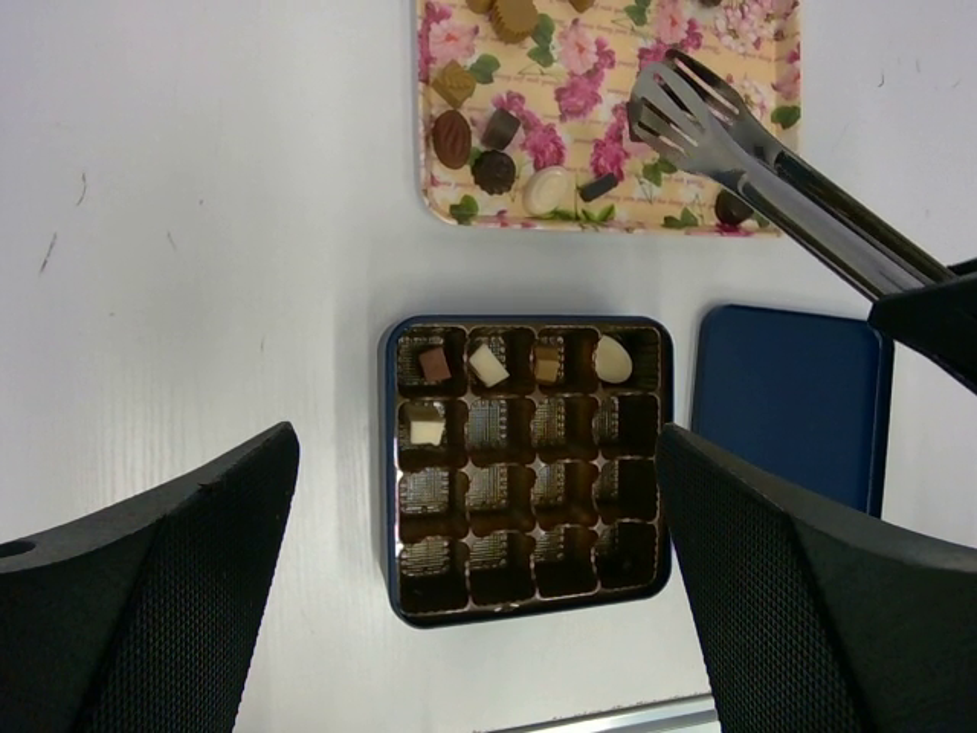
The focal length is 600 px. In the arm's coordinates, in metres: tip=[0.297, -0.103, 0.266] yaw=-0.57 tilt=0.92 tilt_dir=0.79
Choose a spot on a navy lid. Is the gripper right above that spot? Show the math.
Navy lid: pixel (794, 402)
Spot straight below the gripper: (387, 407)
Error right in the image ≈ 0.329 m
Error up in the image ≈ -0.002 m
Image right, in the arm's axes = (cos(yaw), sin(yaw)) = (cos(-0.57), sin(-0.57)) = (0.842, -0.540)
Image up, in the arm's axes = (-sin(yaw), cos(yaw)) = (0.540, 0.842)
Move = error right × image right + error up × image up = 0.329 × (0.842, -0.540) + (-0.002) × (0.540, 0.842) = (0.276, -0.179) m
New position = tip + move = (0.297, -0.103) + (0.276, -0.179) = (0.573, -0.282) m
Length of the move = √(0.276² + (-0.179)²) = 0.329 m
Lined up (within 0.02 m)? 0.329 ≥ 0.02, so no
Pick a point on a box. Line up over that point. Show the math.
Box: pixel (394, 460)
Spot straight below the gripper: (387, 407)
Error right in the image ≈ 0.004 m
Error up in the image ≈ -0.030 m
Image right, in the arm's axes = (cos(yaw), sin(yaw)) = (cos(-0.57), sin(-0.57)) = (0.842, -0.540)
Image up, in the arm's axes = (-sin(yaw), cos(yaw)) = (0.540, 0.842)
Move = error right × image right + error up × image up = 0.004 × (0.842, -0.540) + (-0.030) × (0.540, 0.842) = (-0.013, -0.027) m
New position = tip + move = (0.297, -0.103) + (-0.013, -0.027) = (0.284, -0.130) m
Length of the move = √((-0.013)² + (-0.027)²) = 0.030 m
Lined up to begin with (within 0.02 m)? 0.030 ≥ 0.02, so no
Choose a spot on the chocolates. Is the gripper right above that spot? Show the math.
Chocolates: pixel (495, 170)
Spot straight below the gripper: (387, 407)
Error right in the image ≈ 0.074 m
Error up in the image ≈ 0.154 m
Image right, in the arm's axes = (cos(yaw), sin(yaw)) = (cos(-0.57), sin(-0.57)) = (0.842, -0.540)
Image up, in the arm's axes = (-sin(yaw), cos(yaw)) = (0.540, 0.842)
Move = error right × image right + error up × image up = 0.074 × (0.842, -0.540) + 0.154 × (0.540, 0.842) = (0.145, 0.090) m
New position = tip + move = (0.297, -0.103) + (0.145, 0.090) = (0.442, -0.013) m
Length of the move = √(0.145² + 0.090²) = 0.171 m
Lined up (within 0.02 m)? 0.171 ≥ 0.02, so no
